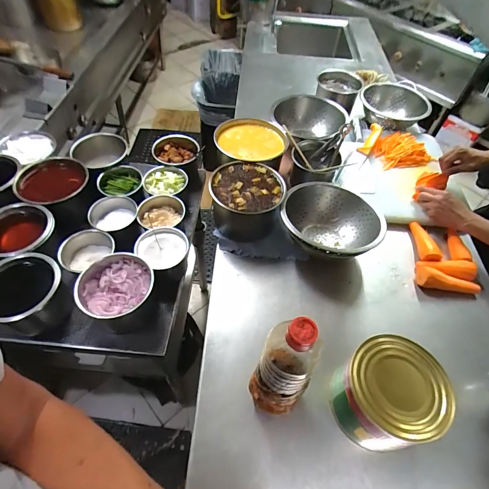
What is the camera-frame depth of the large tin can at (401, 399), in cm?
53.3
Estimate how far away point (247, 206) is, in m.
0.738
